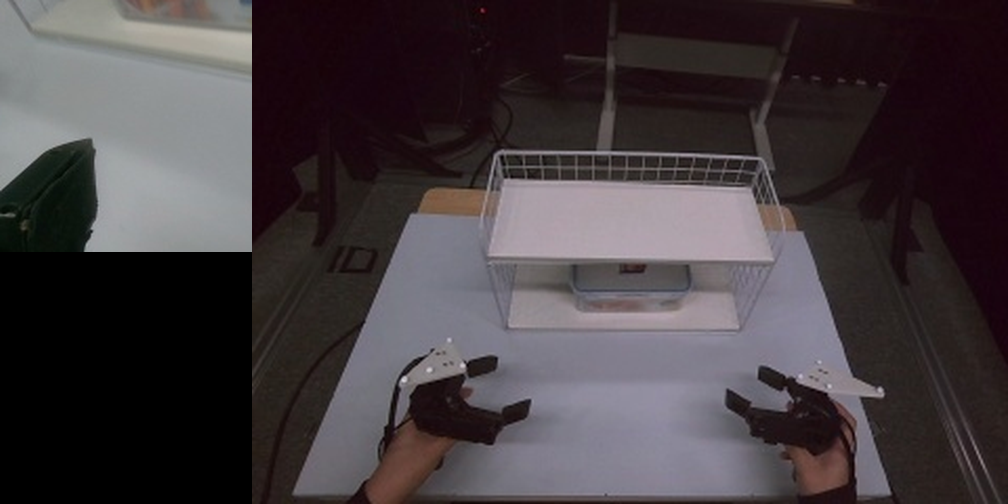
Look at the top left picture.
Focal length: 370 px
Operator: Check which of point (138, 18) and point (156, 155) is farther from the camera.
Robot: Point (138, 18)
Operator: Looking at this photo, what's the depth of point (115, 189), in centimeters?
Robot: About 23.0 cm
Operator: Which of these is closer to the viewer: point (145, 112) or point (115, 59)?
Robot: Point (145, 112)
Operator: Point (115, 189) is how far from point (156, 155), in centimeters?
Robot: About 3.3 cm
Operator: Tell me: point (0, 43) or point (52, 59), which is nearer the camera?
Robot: Point (52, 59)
